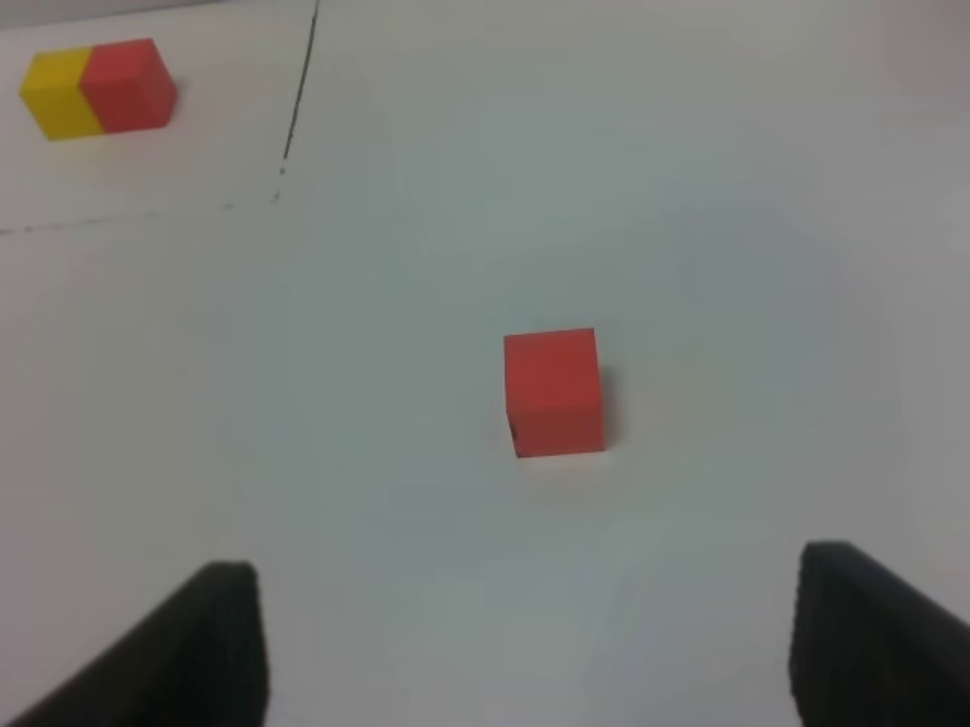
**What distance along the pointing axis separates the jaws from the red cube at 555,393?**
about 23.4 centimetres

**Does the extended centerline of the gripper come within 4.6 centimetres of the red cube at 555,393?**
no

